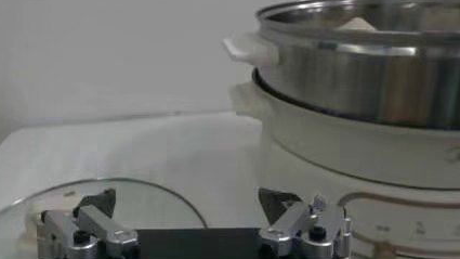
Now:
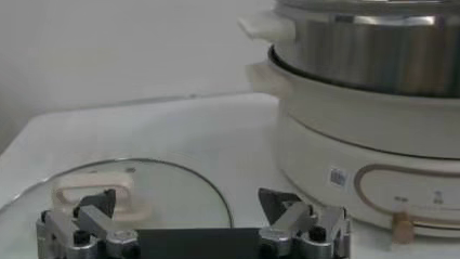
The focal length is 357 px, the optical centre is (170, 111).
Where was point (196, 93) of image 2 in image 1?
[180, 111]
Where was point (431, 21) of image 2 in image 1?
[412, 52]
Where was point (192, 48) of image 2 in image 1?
[176, 65]
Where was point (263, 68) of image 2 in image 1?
[247, 90]
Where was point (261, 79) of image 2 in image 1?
[244, 102]
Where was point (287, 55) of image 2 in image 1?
[271, 78]
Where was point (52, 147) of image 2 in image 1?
[30, 164]
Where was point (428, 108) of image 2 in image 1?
[409, 138]
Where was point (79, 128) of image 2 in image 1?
[59, 144]
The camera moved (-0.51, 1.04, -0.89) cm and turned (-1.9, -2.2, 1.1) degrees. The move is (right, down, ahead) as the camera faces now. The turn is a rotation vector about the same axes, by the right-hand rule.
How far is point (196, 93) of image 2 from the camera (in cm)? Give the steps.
Match in image 1: (180, 111)
Lens distortion: small
Without the rotation = (180, 111) rotated by (1.9, 2.2, -1.1) degrees = (194, 99)
Shift in y = 99 - 93 = 6 px, too small to triangulate
Depth ≈ 71.4 cm
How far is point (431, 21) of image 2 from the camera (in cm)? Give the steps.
Match in image 1: (412, 52)
Lens distortion: small
Without the rotation = (412, 52) rotated by (1.9, 2.2, -1.1) degrees = (433, 33)
Shift in y = 33 - 21 = 12 px
Pixels from centre = 33 - 111 = -78 px
Depth = (focal length * move down - pixels from centre * move ahead) / shift = (357 * 1.04 - (-78) * (-0.89)) / 12 = (371.28 - 69.42) / 12 = 301.86 / 12 = 25.2 cm
